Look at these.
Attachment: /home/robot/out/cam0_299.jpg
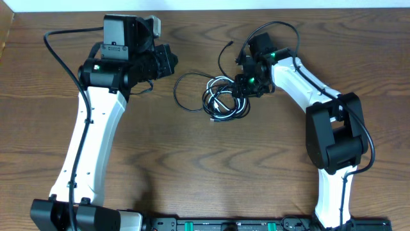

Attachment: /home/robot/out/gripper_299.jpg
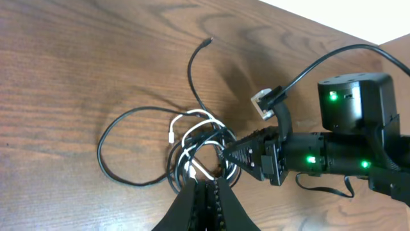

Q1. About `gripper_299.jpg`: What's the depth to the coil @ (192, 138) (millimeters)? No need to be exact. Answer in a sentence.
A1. The camera's distance to the coil @ (192, 138) comes out to 361 millimetres.

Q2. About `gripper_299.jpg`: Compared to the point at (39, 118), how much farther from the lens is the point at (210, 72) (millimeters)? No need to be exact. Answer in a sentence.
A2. How much farther the point at (210, 72) is than the point at (39, 118) from the camera: 141 millimetres.

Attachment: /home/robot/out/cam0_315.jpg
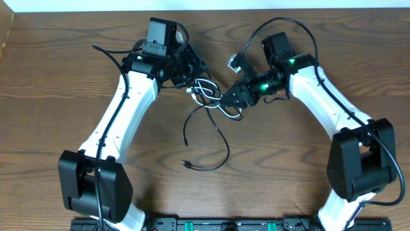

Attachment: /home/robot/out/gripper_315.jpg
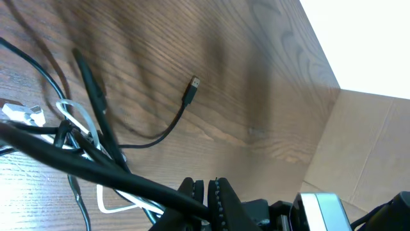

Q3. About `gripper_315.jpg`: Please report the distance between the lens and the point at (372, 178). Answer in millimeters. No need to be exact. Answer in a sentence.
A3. The depth of the point at (372, 178) is 711 millimetres.

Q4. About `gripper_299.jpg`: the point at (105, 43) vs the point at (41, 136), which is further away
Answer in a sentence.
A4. Depth comparison of the point at (105, 43) and the point at (41, 136): the farther is the point at (105, 43).

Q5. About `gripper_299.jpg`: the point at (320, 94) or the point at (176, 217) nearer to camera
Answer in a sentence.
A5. Comparing how far the point at (320, 94) and the point at (176, 217) are from the camera, the nearer is the point at (176, 217).

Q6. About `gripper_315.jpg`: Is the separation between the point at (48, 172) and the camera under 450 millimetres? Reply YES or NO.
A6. YES

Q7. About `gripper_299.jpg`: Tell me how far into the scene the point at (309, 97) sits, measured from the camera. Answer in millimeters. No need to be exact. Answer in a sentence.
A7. The range from the camera to the point at (309, 97) is 558 millimetres.

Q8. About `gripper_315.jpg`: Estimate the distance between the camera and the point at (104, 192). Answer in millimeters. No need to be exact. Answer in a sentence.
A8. Looking through the camera, the point at (104, 192) is about 270 millimetres away.

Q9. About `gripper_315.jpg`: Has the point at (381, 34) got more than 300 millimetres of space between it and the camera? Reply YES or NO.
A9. YES

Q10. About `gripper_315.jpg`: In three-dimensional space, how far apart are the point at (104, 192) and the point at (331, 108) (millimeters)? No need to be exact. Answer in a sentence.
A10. The 3D distance between the point at (104, 192) and the point at (331, 108) comes to 879 millimetres.

